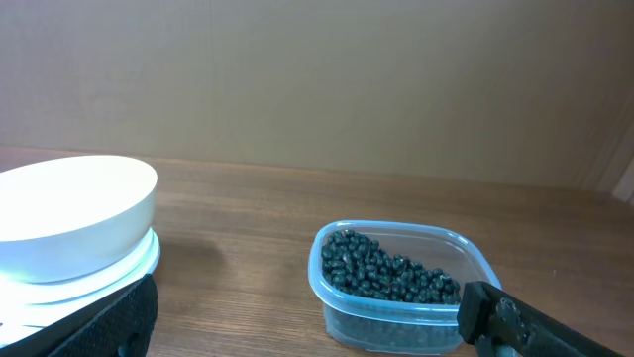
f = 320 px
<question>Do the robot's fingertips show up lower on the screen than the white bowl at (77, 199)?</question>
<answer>Yes.</answer>
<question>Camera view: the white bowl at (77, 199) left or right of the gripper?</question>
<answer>Hmm, left.</answer>
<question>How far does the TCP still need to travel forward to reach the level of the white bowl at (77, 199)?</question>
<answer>I'd say 0.254 metres.</answer>
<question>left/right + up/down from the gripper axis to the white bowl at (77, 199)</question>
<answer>Move the gripper 0.277 metres left and 0.106 metres down.</answer>
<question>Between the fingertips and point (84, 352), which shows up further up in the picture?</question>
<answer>The fingertips are further up in the picture.</answer>
